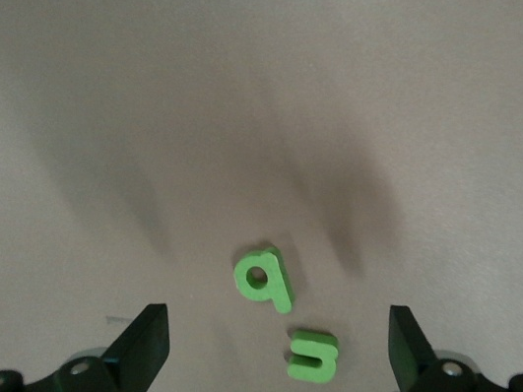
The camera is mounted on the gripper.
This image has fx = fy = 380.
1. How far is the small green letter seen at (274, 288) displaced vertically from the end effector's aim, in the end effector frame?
up by 1.1cm
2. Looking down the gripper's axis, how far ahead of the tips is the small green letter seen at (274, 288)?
about 1.8cm
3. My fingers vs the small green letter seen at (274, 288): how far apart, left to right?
left by 0.3cm
